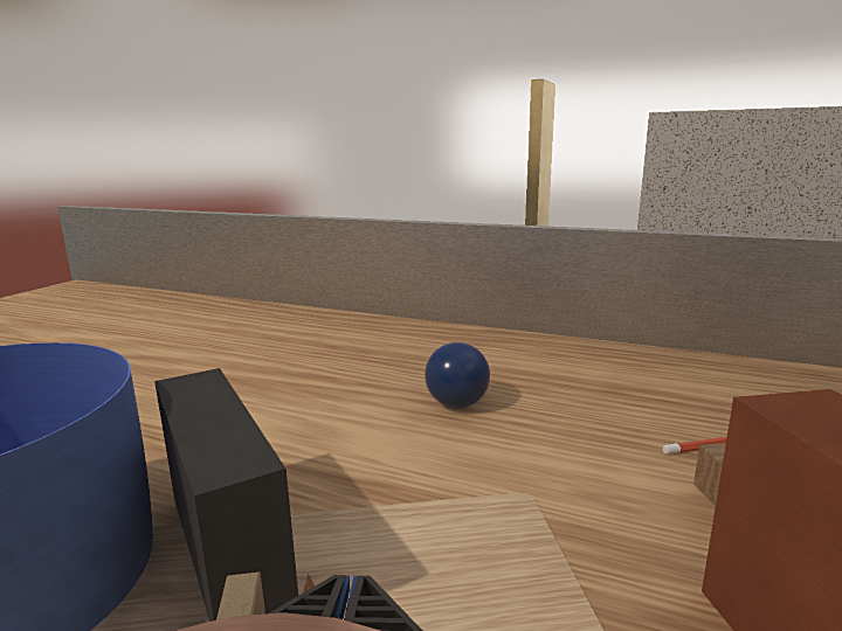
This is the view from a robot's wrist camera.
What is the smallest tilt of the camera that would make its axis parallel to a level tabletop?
17 deg.
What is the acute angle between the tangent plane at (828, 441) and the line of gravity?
90 deg.
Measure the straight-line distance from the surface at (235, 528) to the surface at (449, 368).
28.9 centimetres.
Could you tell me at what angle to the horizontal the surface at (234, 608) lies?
0 deg.
